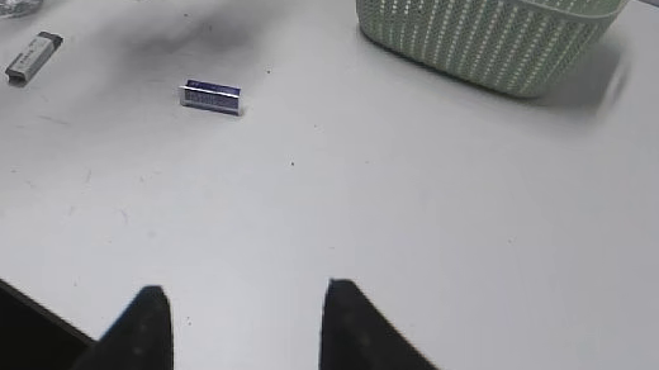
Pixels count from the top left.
if the hand moves 67cm straight ahead, does it still fall short of the basket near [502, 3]
Answer in JSON.
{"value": false}
Is the basket left or right of the gripper, and by how much? [cm] Answer in JSON. Positive means right.
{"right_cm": 18.2}
